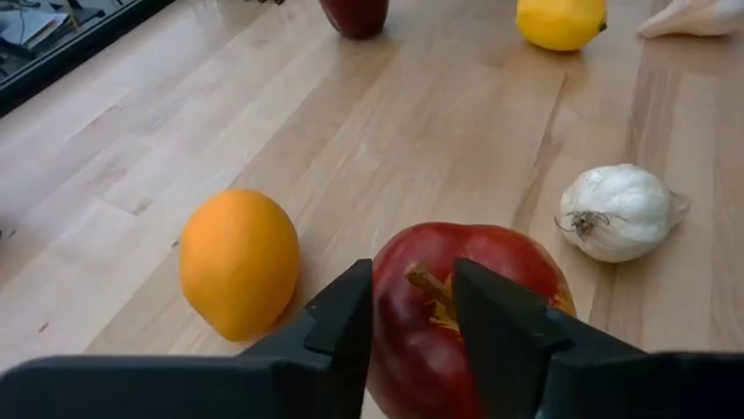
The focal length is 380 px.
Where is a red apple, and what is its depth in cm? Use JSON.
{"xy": [409, 332], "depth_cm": 10.3}
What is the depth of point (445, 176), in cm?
24.2
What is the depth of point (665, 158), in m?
0.225
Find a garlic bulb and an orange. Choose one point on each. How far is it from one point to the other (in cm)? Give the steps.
Garlic bulb: pixel (616, 210), depth ≈ 16.2 cm
Orange: pixel (238, 262), depth ≈ 16.6 cm
Difference in the image plane ≈ 16.7 cm
Depth difference = 16.6 - 16.2 = 0.4 cm
Straight-line distance = √(difference in the image plane² + depth difference²) = √(16.7² + 0.4²) = 16.7 cm
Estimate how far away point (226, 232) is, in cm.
17.3
